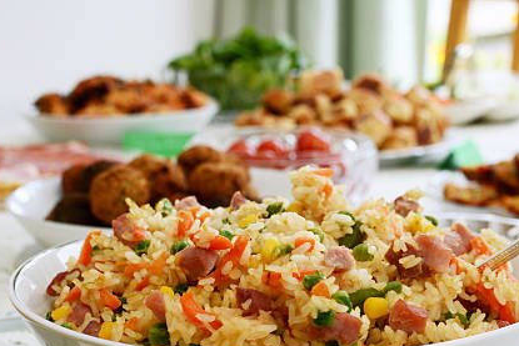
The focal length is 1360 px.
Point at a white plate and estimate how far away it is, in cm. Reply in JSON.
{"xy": [61, 232], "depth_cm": 88.1}
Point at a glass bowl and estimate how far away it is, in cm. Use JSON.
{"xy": [339, 156], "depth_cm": 104.1}
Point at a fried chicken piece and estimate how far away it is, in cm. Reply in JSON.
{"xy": [218, 182], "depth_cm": 89.7}
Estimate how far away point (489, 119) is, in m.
1.525
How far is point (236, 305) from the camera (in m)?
0.626
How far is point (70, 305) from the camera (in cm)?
66.1
